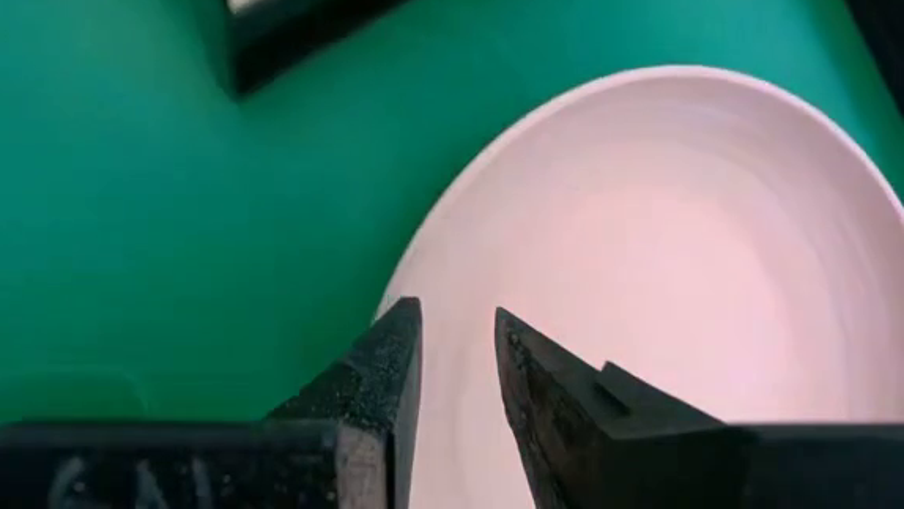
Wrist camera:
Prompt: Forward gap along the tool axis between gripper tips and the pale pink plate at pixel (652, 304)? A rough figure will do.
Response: 3 centimeters

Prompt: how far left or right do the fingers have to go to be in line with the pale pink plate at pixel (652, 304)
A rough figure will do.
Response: right: 6 centimeters

